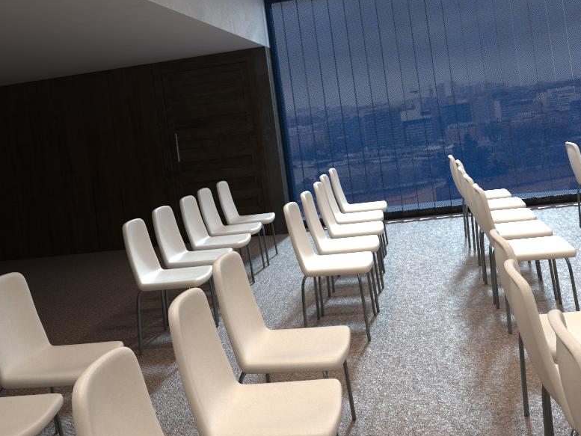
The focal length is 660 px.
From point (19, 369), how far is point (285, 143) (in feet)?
19.0

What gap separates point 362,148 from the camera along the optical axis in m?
8.50

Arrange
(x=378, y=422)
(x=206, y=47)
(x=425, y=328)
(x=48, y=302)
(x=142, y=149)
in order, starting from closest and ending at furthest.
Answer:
(x=378, y=422)
(x=425, y=328)
(x=48, y=302)
(x=206, y=47)
(x=142, y=149)

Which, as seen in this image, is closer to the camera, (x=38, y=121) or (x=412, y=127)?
(x=412, y=127)

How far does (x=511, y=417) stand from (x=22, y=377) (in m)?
2.25

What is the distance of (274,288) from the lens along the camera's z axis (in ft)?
19.8

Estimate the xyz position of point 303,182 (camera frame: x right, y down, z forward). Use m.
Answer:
(0.18, -0.48, 8.70)

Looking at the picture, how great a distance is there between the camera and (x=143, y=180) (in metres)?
8.87

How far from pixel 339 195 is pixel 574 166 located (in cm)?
236

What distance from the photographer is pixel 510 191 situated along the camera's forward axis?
326 inches

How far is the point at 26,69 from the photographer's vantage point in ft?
24.9

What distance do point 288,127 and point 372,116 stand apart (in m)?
1.12

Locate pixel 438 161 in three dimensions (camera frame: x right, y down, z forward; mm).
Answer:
(1890, -727, 8384)

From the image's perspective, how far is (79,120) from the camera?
8.89 meters

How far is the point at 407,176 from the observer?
848 centimetres

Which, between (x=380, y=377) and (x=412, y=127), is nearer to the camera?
(x=380, y=377)

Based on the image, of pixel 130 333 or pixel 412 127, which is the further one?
pixel 412 127

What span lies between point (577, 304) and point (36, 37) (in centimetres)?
462

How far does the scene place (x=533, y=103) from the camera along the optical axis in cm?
806

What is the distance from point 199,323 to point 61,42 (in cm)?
422

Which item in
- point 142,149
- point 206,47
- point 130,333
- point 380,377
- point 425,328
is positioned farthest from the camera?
point 142,149

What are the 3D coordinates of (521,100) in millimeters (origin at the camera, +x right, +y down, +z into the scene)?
(2887, -1459, 8097)

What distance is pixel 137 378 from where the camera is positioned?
2056 mm
